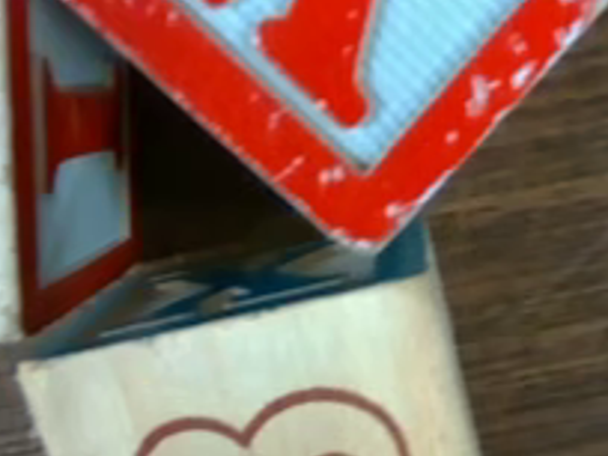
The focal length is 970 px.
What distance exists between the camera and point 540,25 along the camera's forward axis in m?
0.062

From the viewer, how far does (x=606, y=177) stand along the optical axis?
92mm

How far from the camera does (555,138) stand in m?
0.092

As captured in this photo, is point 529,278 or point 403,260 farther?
point 529,278

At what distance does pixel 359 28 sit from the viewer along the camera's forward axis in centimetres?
6.4

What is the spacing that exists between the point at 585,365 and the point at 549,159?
21mm

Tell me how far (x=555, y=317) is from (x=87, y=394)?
4.7cm

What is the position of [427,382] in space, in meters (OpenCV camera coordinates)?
(0.009, 0.011, 0.067)

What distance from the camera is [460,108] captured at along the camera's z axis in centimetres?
6.3

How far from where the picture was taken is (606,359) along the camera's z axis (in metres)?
0.095

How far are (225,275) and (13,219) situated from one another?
0.022 metres

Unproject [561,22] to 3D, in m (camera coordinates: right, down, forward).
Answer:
(0.017, -0.013, 0.062)

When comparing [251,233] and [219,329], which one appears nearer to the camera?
[219,329]

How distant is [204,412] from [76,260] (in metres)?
0.018

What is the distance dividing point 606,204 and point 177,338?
0.152 ft

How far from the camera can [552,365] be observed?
96mm

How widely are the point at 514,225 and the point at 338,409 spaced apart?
0.035 m

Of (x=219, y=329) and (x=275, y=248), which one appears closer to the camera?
(x=219, y=329)

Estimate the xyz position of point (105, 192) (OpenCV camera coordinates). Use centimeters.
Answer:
(-1.6, -0.3, 8.7)

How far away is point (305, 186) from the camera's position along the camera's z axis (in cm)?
6.5

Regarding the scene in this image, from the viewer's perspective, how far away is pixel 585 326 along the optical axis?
0.312ft
